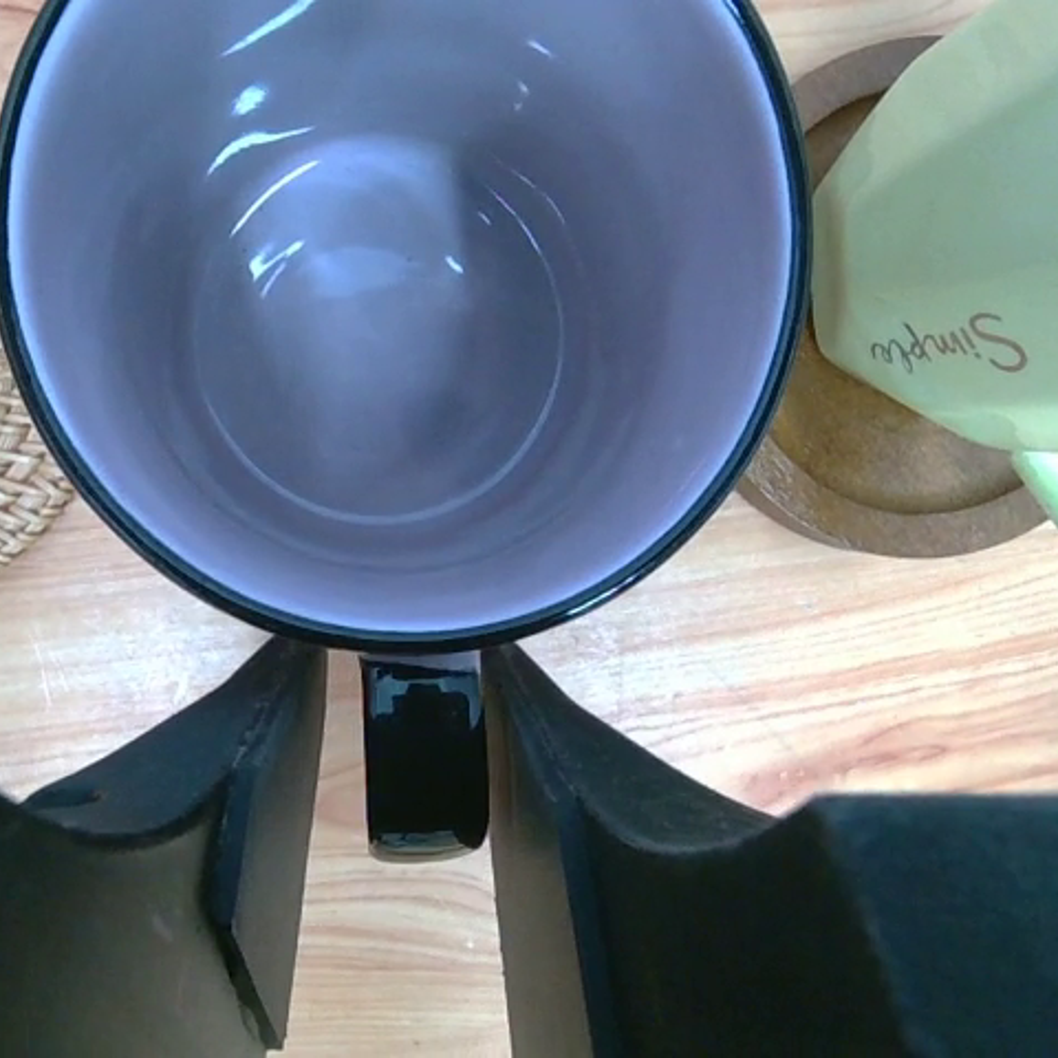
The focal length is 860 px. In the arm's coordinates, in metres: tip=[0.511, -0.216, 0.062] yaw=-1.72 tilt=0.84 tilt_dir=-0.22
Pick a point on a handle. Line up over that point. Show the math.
Handle: pixel (422, 704)
Spot straight below the gripper: (399, 643)
Gap right in the image ≈ 0.001 m
Gap up in the image ≈ -0.004 m
Image right, in the arm's axes = (cos(yaw), sin(yaw)) = (cos(-1.72), sin(-1.72)) = (-0.149, -0.989)
Image up, in the arm's axes = (-sin(yaw), cos(yaw)) = (0.989, -0.149)
Move = gap right × image right + gap up × image up = 0.001 × (-0.149, -0.989) + (-0.004) × (0.989, -0.149) = (-0.004, 0.000) m
New position = tip + move = (0.511, -0.216) + (-0.004, 0.000) = (0.507, -0.216) m
Distance to move = √((-0.004)² + 0.000²) = 0.004 m
Lined up already (within 0.02 m)? 0.004 < 0.02, so yes
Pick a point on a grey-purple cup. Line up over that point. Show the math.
Grey-purple cup: pixel (402, 303)
Spot straight below the gripper: (399, 643)
Gap right in the image ≈ -0.001 m
Gap up in the image ≈ 0.060 m
Image right, in the arm's axes = (cos(yaw), sin(yaw)) = (cos(-1.72), sin(-1.72)) = (-0.149, -0.989)
Image up, in the arm's axes = (-sin(yaw), cos(yaw)) = (0.989, -0.149)
Move = gap right × image right + gap up × image up = -0.001 × (-0.149, -0.989) + 0.060 × (0.989, -0.149) = (0.059, -0.008) m
New position = tip + move = (0.511, -0.216) + (0.059, -0.008) = (0.570, -0.224) m
Distance to move = √(0.059² + (-0.008)²) = 0.060 m
Lined up already (within 0.02 m)? 0.060 ≥ 0.02, so no
